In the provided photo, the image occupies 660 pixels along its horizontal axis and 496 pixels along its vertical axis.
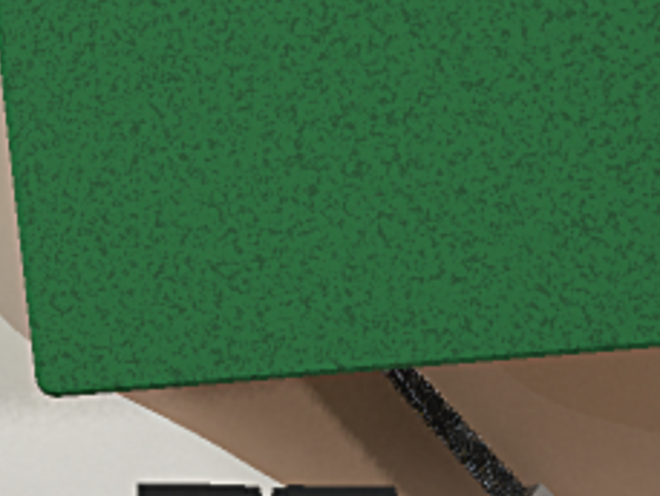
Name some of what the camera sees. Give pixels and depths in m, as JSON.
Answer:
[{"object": "bolt", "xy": [476, 459], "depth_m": 0.227}, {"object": "sponge", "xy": [364, 148], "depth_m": 0.193}]

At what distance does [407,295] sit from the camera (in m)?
0.193

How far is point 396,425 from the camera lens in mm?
236

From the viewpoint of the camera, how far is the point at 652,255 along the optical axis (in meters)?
0.188

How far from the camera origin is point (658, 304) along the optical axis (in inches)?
7.41

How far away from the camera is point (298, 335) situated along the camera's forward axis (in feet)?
0.642

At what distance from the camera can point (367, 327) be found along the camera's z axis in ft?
0.637

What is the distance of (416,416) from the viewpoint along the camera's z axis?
23.5 cm

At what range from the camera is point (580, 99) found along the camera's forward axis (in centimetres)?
18.8
